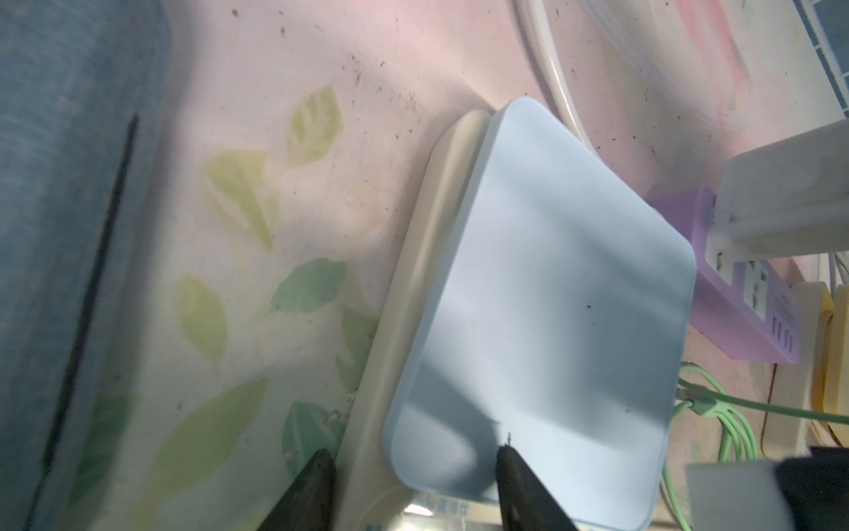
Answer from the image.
To be level with the purple plastic power strip, the gripper must still advance 9.0 centimetres.
Laterally, the purple plastic power strip lies away from the gripper tips by 20.0 centimetres right.
